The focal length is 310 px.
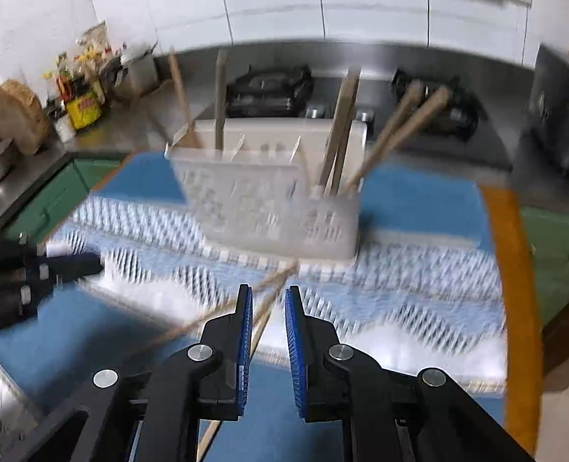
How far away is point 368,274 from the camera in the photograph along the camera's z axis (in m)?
0.328

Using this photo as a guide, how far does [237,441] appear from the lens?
0.219 m

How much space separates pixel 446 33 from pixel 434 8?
0.278 feet

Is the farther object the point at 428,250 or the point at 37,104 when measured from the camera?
the point at 37,104

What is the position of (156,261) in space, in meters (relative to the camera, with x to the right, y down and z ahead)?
(-0.167, 0.041, 0.376)

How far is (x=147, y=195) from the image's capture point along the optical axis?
1.614 feet

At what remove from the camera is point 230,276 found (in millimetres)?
348

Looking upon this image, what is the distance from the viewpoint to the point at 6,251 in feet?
0.520

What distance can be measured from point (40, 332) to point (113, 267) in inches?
5.90

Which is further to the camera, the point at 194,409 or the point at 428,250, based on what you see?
the point at 428,250

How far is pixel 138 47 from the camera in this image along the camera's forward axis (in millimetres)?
884

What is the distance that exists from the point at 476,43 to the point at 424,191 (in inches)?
26.40

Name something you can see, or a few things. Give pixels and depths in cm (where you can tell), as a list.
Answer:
- loose chopsticks (216, 310)
- holder (266, 203): 29.3 cm

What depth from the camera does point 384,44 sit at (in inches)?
30.01

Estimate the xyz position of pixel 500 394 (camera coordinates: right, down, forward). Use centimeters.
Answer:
(20.6, 15.6, 20.4)

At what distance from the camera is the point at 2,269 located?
6.11 inches

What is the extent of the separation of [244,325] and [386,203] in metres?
0.361

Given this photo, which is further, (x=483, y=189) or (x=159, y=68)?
(x=159, y=68)
